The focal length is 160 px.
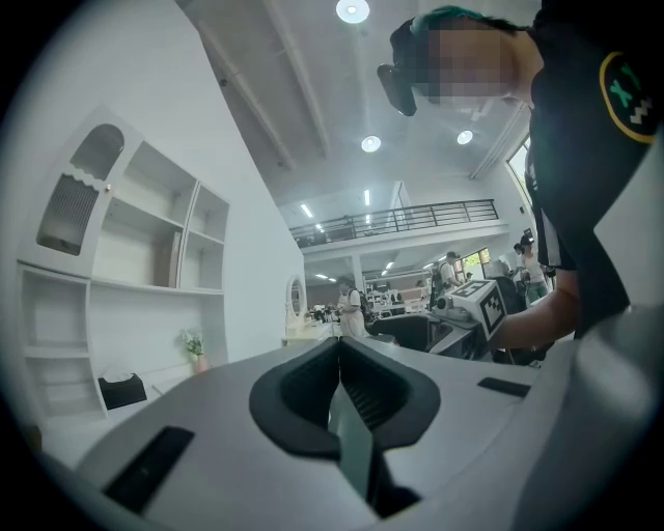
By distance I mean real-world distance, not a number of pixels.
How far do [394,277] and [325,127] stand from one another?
5435 mm

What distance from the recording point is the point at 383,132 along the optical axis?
12.532 ft

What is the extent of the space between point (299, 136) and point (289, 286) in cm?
463.2

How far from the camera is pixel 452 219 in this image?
4141 mm

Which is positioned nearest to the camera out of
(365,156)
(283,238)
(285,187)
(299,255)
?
(283,238)

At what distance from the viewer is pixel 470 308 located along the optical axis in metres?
0.18

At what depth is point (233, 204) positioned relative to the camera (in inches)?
54.19

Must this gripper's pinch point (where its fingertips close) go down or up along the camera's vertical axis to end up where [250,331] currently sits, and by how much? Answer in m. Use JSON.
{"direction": "down", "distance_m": 0.599}

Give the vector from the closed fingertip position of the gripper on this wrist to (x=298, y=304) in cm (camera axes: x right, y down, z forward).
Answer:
(-60.8, 66.7, 248.3)

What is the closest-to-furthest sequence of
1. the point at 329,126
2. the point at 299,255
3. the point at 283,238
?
the point at 283,238 < the point at 299,255 < the point at 329,126

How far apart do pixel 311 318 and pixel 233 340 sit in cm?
184.7

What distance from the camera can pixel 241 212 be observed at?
1490 millimetres

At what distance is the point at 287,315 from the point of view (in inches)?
85.32

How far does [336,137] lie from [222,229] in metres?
4.84

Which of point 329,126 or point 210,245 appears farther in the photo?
point 329,126

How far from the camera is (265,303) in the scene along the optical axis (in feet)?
5.48

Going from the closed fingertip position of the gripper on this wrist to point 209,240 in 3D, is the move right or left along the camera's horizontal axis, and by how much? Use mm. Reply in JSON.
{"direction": "left", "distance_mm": 786}

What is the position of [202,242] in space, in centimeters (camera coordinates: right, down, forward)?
(-83.9, -13.1, 83.2)

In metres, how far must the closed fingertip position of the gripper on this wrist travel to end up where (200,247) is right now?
1.23

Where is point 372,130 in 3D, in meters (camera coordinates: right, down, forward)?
(1.188, -3.981, 3.798)

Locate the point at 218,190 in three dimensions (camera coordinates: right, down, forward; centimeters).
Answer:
(-103.6, -65.2, 115.2)

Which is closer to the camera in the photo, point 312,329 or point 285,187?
point 312,329

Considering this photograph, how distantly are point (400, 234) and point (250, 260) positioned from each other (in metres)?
4.14

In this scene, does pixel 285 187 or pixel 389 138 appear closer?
pixel 389 138

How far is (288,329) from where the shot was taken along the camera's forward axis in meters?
2.04

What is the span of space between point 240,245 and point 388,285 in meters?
5.04

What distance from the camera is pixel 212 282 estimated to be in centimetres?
88.0
